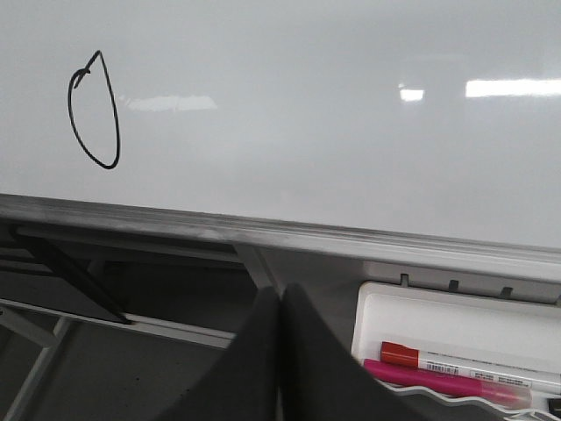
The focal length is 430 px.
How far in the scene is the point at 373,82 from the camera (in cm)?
23.2

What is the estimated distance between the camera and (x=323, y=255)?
10.82 inches

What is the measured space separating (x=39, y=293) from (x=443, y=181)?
0.677 meters

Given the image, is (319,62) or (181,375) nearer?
(319,62)

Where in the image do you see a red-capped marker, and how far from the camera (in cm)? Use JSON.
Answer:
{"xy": [457, 362], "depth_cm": 35.0}

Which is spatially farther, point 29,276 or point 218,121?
point 29,276

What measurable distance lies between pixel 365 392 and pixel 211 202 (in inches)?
9.33

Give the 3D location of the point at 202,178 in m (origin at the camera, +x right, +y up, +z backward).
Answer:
(-0.056, 0.015, -0.291)

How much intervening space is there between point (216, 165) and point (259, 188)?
3.4cm

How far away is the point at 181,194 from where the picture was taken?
0.987 feet

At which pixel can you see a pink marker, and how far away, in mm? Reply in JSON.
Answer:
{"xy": [439, 383], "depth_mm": 349}

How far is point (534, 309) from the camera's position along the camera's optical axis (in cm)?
35.7

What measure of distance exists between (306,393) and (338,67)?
7.85 inches

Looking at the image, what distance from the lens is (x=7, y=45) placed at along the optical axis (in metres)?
0.314

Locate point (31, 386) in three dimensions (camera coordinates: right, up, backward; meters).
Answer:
(-0.641, -0.469, -1.096)

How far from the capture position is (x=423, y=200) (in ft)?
0.801

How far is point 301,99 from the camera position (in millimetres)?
249

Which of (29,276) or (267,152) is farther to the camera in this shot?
(29,276)

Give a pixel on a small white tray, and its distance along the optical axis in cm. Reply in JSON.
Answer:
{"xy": [439, 320], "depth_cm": 37.4}

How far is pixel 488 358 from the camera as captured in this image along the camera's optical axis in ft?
1.154
